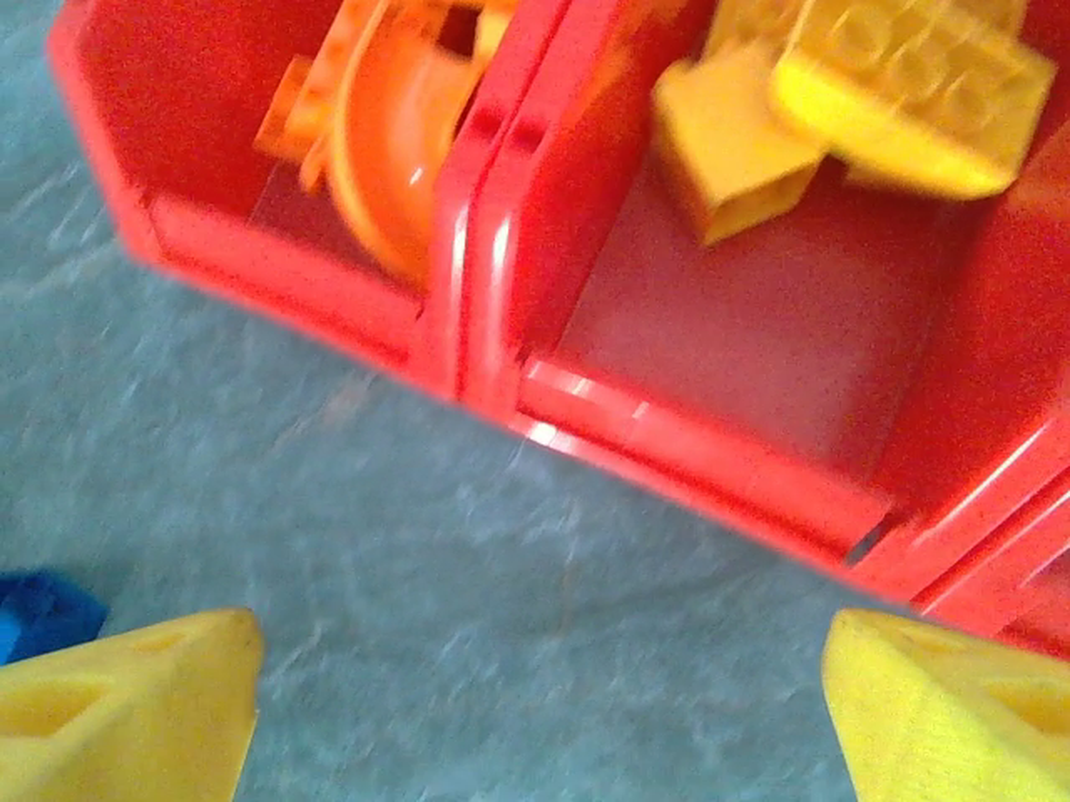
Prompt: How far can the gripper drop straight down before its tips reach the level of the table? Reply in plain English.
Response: The tool tip's height over the table is 10.5 cm.

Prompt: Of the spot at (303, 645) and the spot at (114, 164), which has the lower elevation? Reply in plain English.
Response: Of the spot at (303, 645) and the spot at (114, 164), the spot at (303, 645) is lower.

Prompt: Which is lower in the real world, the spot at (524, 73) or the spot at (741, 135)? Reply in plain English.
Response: The one that's lower is the spot at (741, 135).

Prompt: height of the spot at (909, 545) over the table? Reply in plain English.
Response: Relative to the table, the height of the spot at (909, 545) is 4.7 cm.

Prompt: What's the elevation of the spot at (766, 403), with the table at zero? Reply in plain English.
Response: Relative to the table, the height of the spot at (766, 403) is 0.0 cm.

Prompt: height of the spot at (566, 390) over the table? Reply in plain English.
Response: Relative to the table, the height of the spot at (566, 390) is 4.5 cm.

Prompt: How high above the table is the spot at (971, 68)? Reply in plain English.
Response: Measured up from the table, the spot at (971, 68) is at 4.6 cm.

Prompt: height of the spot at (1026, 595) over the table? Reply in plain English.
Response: Relative to the table, the height of the spot at (1026, 595) is 4.8 cm.

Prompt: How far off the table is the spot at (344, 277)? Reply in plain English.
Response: The spot at (344, 277) is 4.5 cm above the table.

